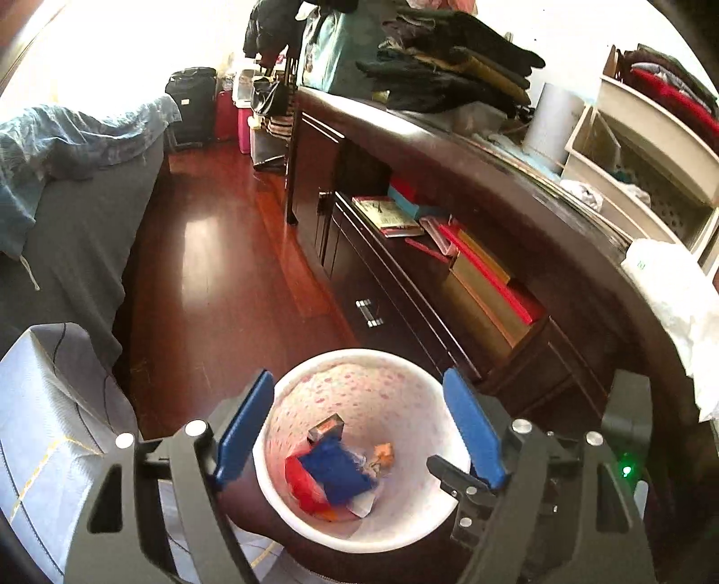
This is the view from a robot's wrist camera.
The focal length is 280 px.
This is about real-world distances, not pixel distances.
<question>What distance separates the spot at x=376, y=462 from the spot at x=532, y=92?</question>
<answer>851 mm</answer>
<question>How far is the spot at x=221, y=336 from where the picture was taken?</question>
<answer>767 mm</answer>
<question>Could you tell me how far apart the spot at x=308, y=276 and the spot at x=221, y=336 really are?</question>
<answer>402 mm</answer>
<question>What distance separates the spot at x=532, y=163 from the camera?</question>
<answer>375 mm</answer>
